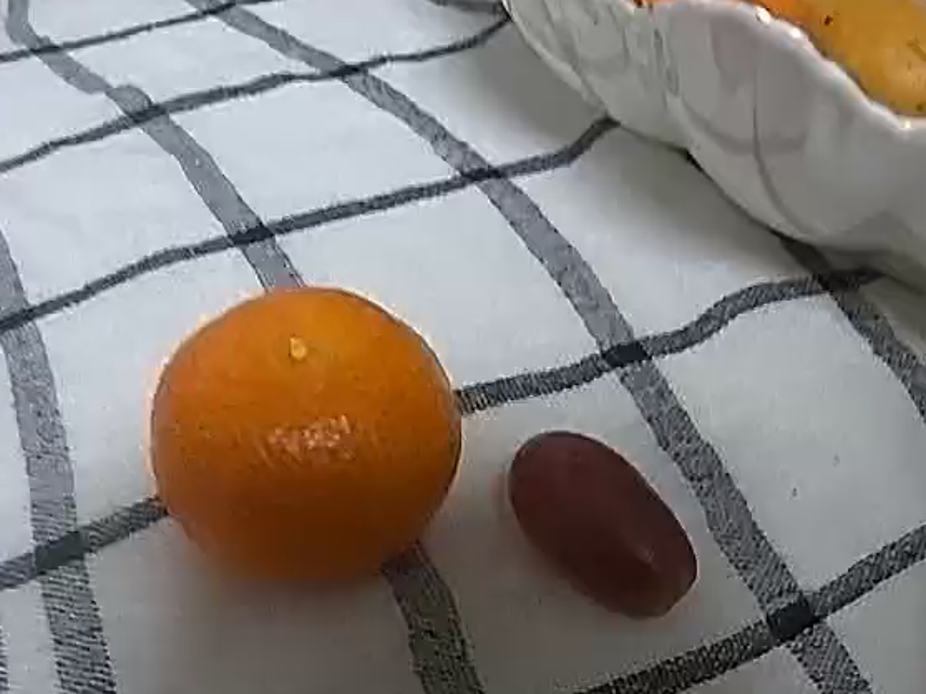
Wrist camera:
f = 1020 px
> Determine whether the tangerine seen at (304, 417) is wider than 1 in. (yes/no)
yes
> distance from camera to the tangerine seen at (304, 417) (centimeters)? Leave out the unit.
14.0
